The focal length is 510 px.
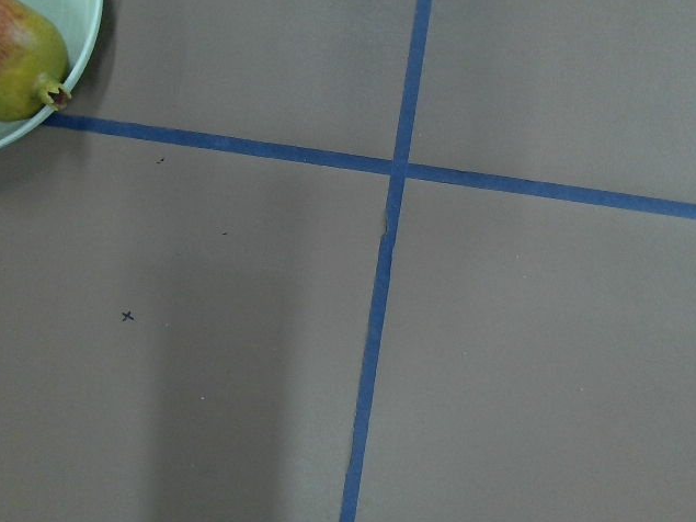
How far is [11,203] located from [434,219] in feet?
0.933

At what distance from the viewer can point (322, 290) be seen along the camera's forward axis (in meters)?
0.340

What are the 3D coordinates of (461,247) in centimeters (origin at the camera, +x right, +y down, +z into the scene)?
(7.6, -0.9, 33.9)

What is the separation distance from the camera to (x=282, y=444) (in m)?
0.340

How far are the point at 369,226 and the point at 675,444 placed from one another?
0.252 m

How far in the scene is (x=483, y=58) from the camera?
0.339m

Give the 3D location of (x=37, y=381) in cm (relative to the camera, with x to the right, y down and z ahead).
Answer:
(-20.8, 8.1, 34.0)

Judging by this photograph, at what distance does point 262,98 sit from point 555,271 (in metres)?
0.228

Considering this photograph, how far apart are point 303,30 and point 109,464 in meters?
0.319

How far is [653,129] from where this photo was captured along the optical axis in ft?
1.110

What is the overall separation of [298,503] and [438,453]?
0.327 ft

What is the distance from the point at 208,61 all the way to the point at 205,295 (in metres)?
0.157

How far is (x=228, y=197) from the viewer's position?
340 millimetres

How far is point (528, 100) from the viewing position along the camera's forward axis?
13.34 inches

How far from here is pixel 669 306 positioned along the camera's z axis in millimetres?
338

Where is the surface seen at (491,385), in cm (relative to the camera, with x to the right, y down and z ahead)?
(9.6, 8.3, 33.9)

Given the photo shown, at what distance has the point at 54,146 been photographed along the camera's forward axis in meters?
0.340

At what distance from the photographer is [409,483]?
1.113 ft
